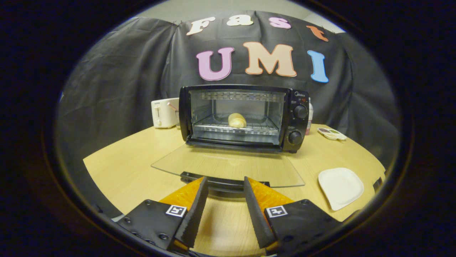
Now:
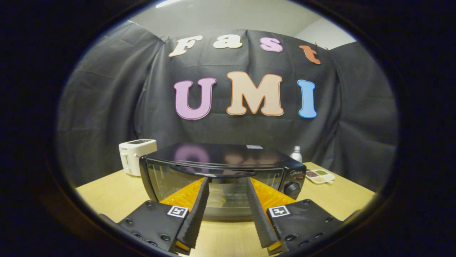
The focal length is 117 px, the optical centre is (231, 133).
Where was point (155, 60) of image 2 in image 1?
[173, 39]
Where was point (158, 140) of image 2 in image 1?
hidden
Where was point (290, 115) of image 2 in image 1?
[303, 77]
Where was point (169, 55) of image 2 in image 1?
[187, 34]
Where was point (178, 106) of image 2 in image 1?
[201, 70]
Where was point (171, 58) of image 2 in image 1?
[190, 36]
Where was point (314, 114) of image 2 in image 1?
[326, 79]
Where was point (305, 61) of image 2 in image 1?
[313, 37]
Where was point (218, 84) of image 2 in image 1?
[236, 51]
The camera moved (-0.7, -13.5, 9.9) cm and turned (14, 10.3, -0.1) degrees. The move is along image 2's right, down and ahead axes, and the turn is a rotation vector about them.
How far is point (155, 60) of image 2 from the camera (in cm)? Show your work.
Match in image 1: (173, 39)
Lens distortion: too large to triangulate
Estimated depth ≈ 66.7 cm
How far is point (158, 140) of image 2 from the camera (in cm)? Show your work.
Match in image 1: hidden, so can't triangulate
Estimated depth ≈ 71.8 cm
